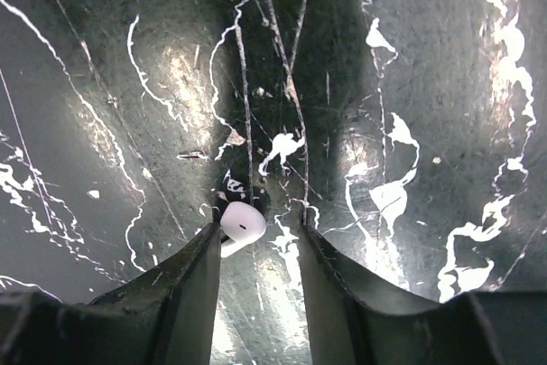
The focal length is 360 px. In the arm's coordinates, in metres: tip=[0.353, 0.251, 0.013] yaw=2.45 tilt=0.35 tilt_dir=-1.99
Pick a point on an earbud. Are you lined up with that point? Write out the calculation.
Earbud: at (243, 223)
Going straight down, the gripper lands at: (257, 233)
Gap right in the picture ≈ -0.006 m
Gap up in the picture ≈ 0.006 m
Picture right, in the arm's axes = (cos(yaw), sin(yaw)) = (cos(2.45), sin(2.45)) = (-0.770, 0.638)
Picture up, in the arm's axes = (-sin(yaw), cos(yaw)) = (-0.638, -0.770)
Move = gap right * picture right + gap up * picture up = -0.006 * (-0.770, 0.638) + 0.006 * (-0.638, -0.770) = (0.001, -0.008) m
New position = tip + move = (0.353, 0.251) + (0.001, -0.008) = (0.354, 0.243) m
Length of the move = sqrt(0.001^2 + (-0.008)^2) = 0.008 m
Lined up (within 0.02 m)? 0.008 < 0.02, so yes
